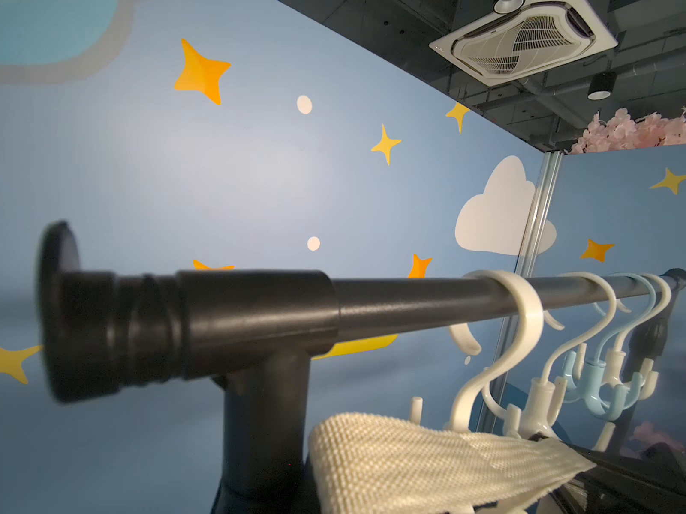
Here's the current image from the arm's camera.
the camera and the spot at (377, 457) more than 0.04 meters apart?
yes

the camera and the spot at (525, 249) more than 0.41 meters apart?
yes

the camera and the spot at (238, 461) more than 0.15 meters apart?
no

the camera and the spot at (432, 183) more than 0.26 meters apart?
yes

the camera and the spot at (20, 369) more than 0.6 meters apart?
no

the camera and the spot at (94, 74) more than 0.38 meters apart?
no

